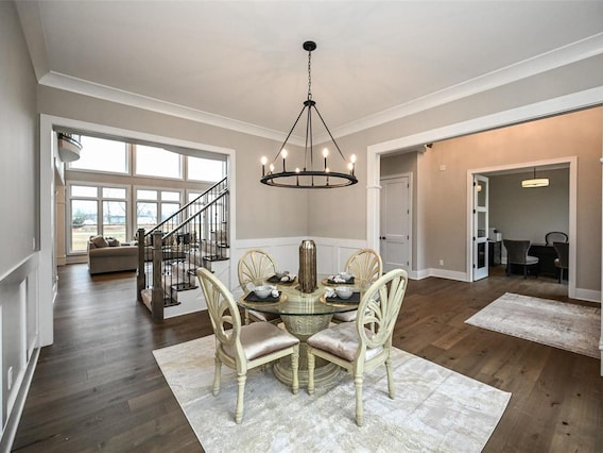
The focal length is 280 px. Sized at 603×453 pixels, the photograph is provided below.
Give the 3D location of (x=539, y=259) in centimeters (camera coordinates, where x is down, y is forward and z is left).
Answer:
(76, 609, -546)

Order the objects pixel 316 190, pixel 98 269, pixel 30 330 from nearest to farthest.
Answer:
pixel 30 330
pixel 316 190
pixel 98 269

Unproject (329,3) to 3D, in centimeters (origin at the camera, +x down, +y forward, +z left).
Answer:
(-155, 194, -20)

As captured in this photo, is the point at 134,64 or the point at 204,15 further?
the point at 134,64

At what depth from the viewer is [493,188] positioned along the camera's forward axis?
28.7ft

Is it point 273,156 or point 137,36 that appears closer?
point 137,36

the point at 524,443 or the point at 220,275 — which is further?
the point at 220,275

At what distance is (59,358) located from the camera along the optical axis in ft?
9.20

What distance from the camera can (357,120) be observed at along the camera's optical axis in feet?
13.8

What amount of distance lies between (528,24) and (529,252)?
19.5 feet

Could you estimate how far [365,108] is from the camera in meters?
3.76

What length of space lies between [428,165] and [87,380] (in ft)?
22.1

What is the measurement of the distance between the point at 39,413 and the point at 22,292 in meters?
0.91

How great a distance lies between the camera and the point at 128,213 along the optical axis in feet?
33.4

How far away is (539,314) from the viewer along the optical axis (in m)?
3.75

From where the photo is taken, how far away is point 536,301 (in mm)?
4323

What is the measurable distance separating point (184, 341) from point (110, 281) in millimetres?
4306

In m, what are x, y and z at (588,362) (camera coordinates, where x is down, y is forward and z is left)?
(1.28, 2.50, -2.72)

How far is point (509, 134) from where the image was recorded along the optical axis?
526 centimetres

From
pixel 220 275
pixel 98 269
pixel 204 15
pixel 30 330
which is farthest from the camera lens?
pixel 98 269

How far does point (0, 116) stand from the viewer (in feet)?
5.75

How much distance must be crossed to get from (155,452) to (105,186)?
10244 mm

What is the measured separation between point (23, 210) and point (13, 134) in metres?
0.66
